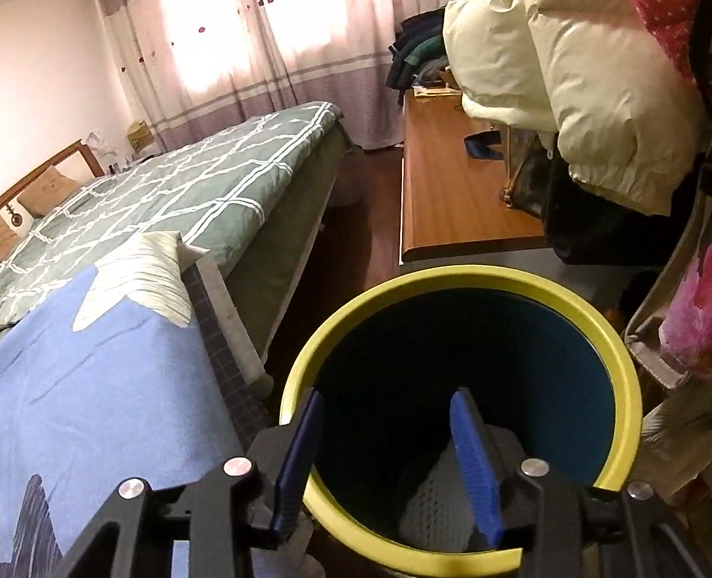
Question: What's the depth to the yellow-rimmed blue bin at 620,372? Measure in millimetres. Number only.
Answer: 187

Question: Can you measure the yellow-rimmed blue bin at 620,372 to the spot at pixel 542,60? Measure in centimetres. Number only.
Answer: 21.5

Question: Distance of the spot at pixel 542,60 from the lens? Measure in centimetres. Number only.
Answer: 18.5

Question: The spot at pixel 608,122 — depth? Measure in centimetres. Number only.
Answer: 15.9

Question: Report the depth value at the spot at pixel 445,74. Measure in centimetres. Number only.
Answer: 151.9

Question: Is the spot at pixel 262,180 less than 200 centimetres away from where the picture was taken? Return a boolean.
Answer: true

